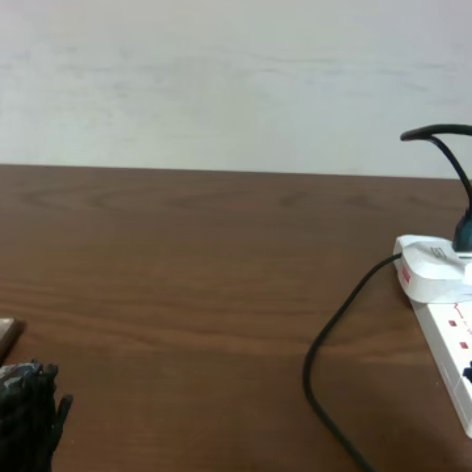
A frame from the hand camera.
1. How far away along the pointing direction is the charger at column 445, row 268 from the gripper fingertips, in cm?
22.4cm
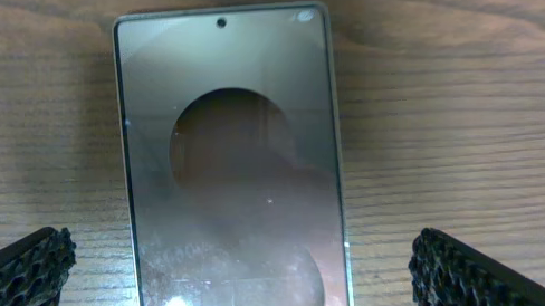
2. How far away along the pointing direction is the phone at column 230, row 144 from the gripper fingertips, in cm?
4.4cm
